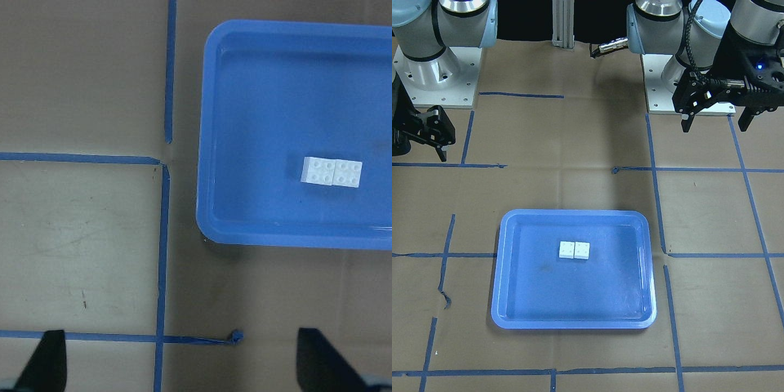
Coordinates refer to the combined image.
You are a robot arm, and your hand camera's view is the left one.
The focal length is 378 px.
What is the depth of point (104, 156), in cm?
48.7
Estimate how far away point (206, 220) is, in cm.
46.2
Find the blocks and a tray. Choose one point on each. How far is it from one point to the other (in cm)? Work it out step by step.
Blocks: pixel (331, 172), depth ≈ 46.5 cm
Tray: pixel (217, 229), depth ≈ 46.7 cm
Difference in the image plane ≈ 15.8 cm
Depth difference = 46.7 − 46.5 = 0.2 cm
Distance = √(difference in the image plane² + depth difference²) = √(15.8² + 0.2²) = 15.8 cm
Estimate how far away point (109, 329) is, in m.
0.510
